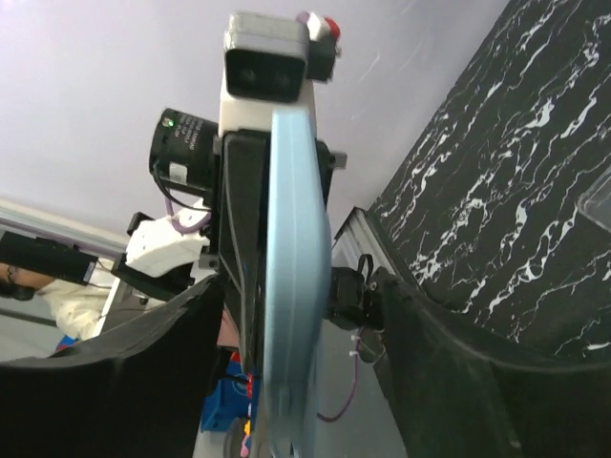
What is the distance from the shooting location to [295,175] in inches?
4.34

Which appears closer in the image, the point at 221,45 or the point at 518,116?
the point at 518,116

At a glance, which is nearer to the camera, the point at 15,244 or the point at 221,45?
the point at 221,45

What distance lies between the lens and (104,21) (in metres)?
0.606

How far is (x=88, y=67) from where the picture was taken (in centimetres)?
63.6

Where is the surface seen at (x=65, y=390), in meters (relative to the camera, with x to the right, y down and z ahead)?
(-0.033, 0.021, 0.050)

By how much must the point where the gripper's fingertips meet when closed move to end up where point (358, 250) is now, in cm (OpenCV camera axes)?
(11.3, 1.8, 65.1)

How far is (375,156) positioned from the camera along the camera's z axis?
0.799m

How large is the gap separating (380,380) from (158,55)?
0.661 metres

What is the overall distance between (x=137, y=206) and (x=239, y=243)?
2.183 ft

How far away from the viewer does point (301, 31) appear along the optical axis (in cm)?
18.8

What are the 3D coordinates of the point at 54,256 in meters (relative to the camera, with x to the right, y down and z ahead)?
(-0.587, 0.055, 0.866)

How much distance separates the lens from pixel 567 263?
0.396 m

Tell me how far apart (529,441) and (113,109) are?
77.4 cm

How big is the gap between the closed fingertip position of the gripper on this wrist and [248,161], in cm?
8.4

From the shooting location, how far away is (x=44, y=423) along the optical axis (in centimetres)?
5.1

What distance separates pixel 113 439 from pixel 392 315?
88 millimetres

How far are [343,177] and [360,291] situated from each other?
0.324 meters

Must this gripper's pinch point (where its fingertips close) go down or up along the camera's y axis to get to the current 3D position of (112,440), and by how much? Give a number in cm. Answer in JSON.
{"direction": "down", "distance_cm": 1.7}

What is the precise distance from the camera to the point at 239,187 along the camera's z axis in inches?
7.93

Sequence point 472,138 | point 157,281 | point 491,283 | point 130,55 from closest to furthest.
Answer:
1. point 491,283
2. point 157,281
3. point 472,138
4. point 130,55

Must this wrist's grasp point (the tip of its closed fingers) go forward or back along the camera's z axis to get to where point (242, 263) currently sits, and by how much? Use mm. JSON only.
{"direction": "forward", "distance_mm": 42}

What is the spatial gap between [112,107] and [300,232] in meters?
0.711

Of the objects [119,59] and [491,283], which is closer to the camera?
[491,283]

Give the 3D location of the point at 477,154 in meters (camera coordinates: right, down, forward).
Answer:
(0.264, -0.121, 0.573)

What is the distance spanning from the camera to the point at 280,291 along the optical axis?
0.096 metres

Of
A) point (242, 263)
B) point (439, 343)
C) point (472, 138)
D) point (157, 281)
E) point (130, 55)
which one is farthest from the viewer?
point (130, 55)
